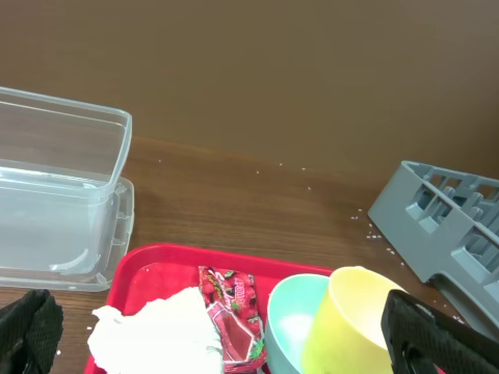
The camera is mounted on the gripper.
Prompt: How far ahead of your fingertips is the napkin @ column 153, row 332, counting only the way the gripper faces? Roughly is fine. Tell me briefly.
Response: Roughly 5 in ahead of the tips.

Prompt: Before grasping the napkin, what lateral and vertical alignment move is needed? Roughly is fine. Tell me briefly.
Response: Roughly 2 in to the left and 6 in down.

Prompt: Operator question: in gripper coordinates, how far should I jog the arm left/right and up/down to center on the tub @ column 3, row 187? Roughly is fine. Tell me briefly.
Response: You'd move 10 in to the left and 4 in down.

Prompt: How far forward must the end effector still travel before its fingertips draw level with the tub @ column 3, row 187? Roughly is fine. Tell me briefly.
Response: Approximately 10 in.

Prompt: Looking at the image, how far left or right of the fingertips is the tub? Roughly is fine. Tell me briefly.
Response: Should be 10 in to the left.

